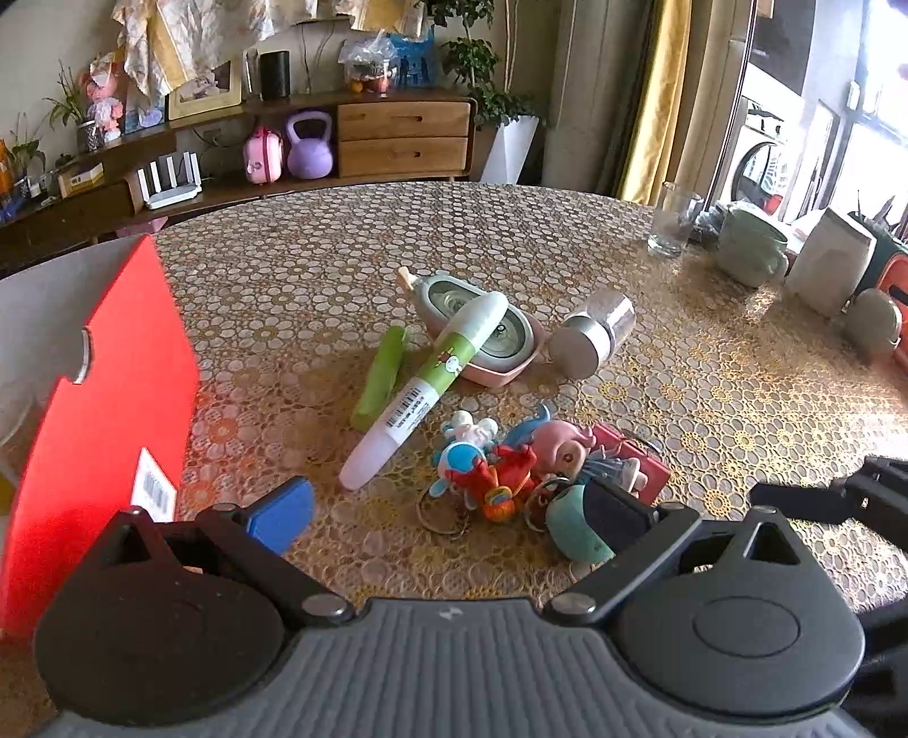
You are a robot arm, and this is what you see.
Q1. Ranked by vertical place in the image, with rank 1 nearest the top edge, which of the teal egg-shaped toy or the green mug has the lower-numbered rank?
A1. The green mug

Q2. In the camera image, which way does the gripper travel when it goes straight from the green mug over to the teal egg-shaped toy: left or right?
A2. Left

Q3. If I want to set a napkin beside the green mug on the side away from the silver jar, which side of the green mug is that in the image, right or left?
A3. Right

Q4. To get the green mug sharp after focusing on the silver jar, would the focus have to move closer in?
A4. No

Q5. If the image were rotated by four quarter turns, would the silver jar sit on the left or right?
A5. Right

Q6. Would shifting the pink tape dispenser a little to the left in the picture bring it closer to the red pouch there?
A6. No

